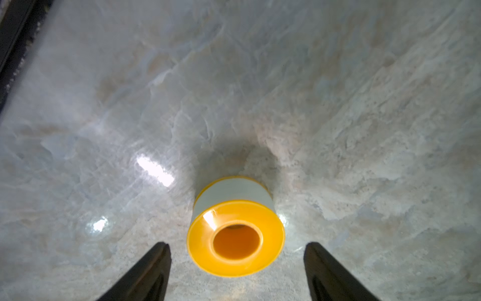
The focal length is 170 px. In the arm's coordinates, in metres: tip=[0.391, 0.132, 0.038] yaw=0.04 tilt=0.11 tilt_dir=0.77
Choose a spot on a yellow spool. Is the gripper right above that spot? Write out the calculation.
Yellow spool: at (228, 245)
Spot straight below the gripper: (235, 222)
Gap right in the picture ~ -0.005 m
Gap up in the picture ~ -0.010 m
Picture right, in the arm's axes = (cos(yaw), sin(yaw)) = (cos(0.04), sin(0.04)) = (0.999, 0.040)
Picture up, in the arm's axes = (-sin(yaw), cos(yaw)) = (-0.040, 0.999)
Move = gap right * picture right + gap up * picture up = -0.005 * (0.999, 0.040) + (-0.010) * (-0.040, 0.999) = (-0.005, -0.010) m
Target = tip + move = (0.391, 0.132) + (-0.005, -0.010) = (0.386, 0.122) m
Distance to move = sqrt((-0.005)**2 + (-0.010)**2) = 0.011 m
Lined up (within 0.02 m)? 0.011 < 0.02, so yes
